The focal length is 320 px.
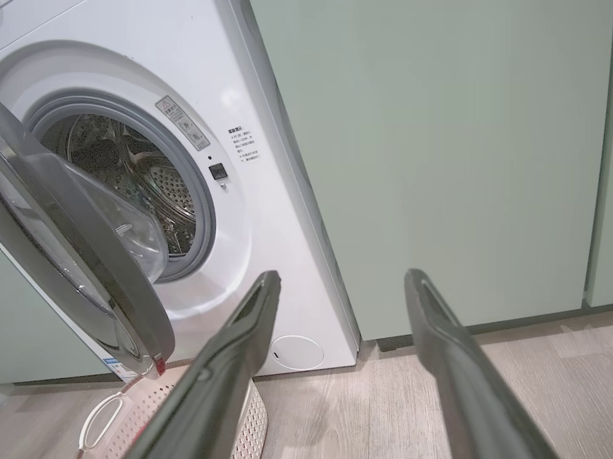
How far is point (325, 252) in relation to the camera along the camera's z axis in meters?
0.557

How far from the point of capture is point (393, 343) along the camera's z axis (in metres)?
0.653

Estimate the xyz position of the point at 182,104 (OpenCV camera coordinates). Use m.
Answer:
(-0.172, -0.175, 0.474)

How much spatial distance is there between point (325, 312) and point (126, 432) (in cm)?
46.9

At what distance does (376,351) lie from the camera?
704mm

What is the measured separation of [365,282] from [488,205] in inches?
9.52

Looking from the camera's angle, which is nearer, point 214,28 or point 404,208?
point 214,28

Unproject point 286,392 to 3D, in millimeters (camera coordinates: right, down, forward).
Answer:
(-46, 372, 691)

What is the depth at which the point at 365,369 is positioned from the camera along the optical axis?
0.672 metres

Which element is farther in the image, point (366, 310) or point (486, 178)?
point (366, 310)

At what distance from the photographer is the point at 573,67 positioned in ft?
1.191

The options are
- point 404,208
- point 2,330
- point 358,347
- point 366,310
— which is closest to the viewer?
point 404,208

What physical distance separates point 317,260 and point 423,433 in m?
0.360

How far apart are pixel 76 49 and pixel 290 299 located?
484 mm

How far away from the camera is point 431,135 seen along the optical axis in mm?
430

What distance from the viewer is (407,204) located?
1.572 ft

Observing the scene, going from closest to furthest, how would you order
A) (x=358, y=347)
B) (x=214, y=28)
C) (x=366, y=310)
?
1. (x=214, y=28)
2. (x=366, y=310)
3. (x=358, y=347)

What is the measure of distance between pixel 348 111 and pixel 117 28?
0.311m

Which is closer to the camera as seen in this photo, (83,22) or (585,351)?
(83,22)

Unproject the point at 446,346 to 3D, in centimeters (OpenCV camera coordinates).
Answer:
(3.4, 2.8, 7.1)

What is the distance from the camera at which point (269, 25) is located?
1.337 ft

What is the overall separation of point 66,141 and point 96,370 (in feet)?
1.945

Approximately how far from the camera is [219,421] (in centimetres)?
6.1
